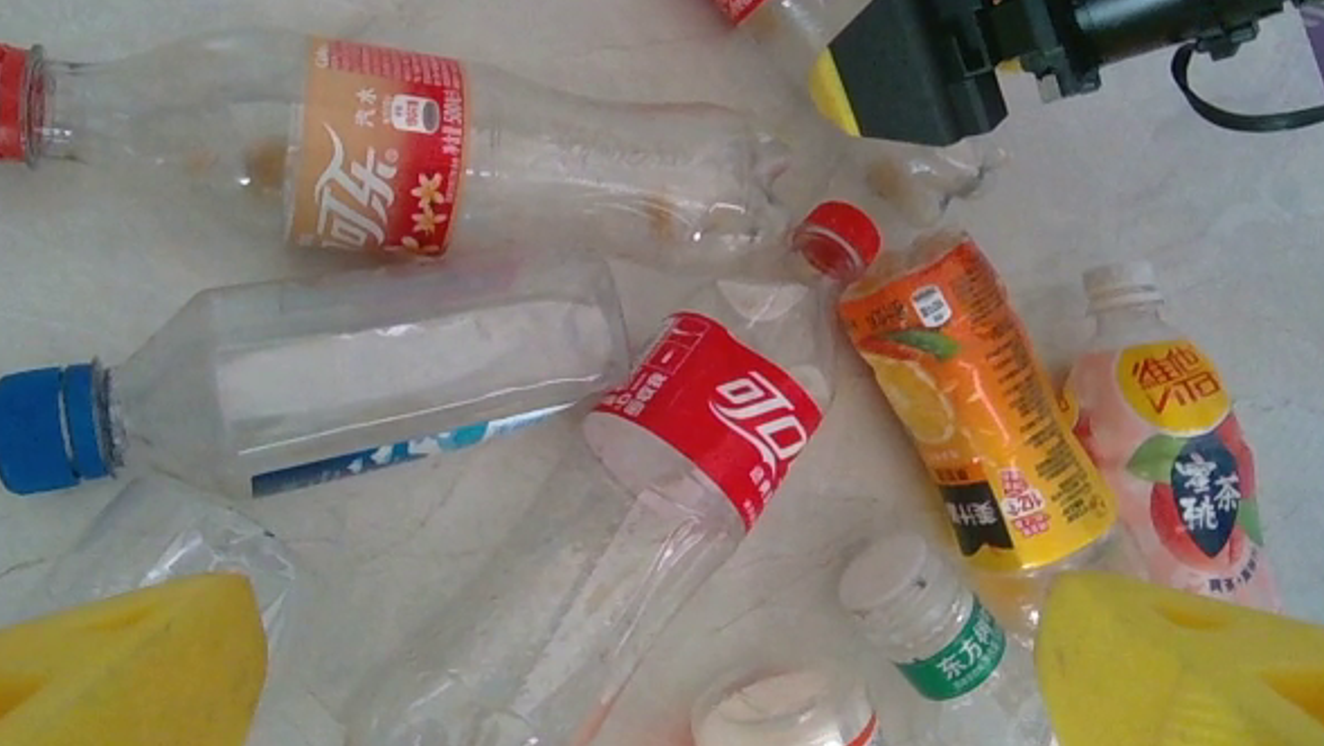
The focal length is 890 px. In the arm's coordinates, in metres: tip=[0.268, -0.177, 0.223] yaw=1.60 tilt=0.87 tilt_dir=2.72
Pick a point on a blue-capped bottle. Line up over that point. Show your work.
Blue-capped bottle: at (365, 384)
Where the gripper would land: (339, 583)
Error right in the image ≈ -0.006 m (measured in the arm's xy plane; from this camera angle, the point appears right of the landing spot)
Error up in the image ≈ 0.051 m
Image right, in the arm's axes = (cos(yaw), sin(yaw)) = (cos(1.60), sin(1.60)) = (-0.029, 1.000)
Image up, in the arm's axes = (-sin(yaw), cos(yaw)) = (-1.000, -0.029)
Move = error right · image right + error up · image up = -0.006 · (-0.029, 1.000) + 0.051 · (-1.000, -0.029) = (-0.051, -0.007) m
New position = tip + move = (0.268, -0.177) + (-0.051, -0.007) = (0.217, -0.184) m
Length of the move = √((-0.051)² + (-0.007)²) = 0.051 m
Lined up before moving (within 0.02 m)? 0.051 ≥ 0.02, so no
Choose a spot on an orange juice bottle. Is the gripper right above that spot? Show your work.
Orange juice bottle: at (971, 420)
Where the gripper would land: (339, 583)
Error right in the image ≈ 0.213 m
Error up in the image ≈ 0.054 m
Image right, in the arm's axes = (cos(yaw), sin(yaw)) = (cos(1.60), sin(1.60)) = (-0.029, 1.000)
Image up, in the arm's axes = (-sin(yaw), cos(yaw)) = (-1.000, -0.029)
Move = error right · image right + error up · image up = 0.213 · (-0.029, 1.000) + 0.054 · (-1.000, -0.029) = (-0.060, 0.211) m
New position = tip + move = (0.268, -0.177) + (-0.060, 0.211) = (0.208, 0.034) m
Length of the move = √((-0.060)² + 0.211²) = 0.219 m
Lined up (within 0.02 m)? 0.219 ≥ 0.02, so no
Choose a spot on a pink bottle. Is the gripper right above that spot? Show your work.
Pink bottle: at (1185, 463)
Where the gripper would land: (339, 583)
Error right in the image ≈ 0.319 m
Error up in the image ≈ 0.040 m
Image right, in the arm's axes = (cos(yaw), sin(yaw)) = (cos(1.60), sin(1.60)) = (-0.029, 1.000)
Image up, in the arm's axes = (-sin(yaw), cos(yaw)) = (-1.000, -0.029)
Move = error right · image right + error up · image up = 0.319 · (-0.029, 1.000) + 0.040 · (-1.000, -0.029) = (-0.049, 0.318) m
New position = tip + move = (0.268, -0.177) + (-0.049, 0.318) = (0.219, 0.141) m
Length of the move = √((-0.049)² + 0.318²) = 0.322 m
Lined up (within 0.02 m)? 0.322 ≥ 0.02, so no
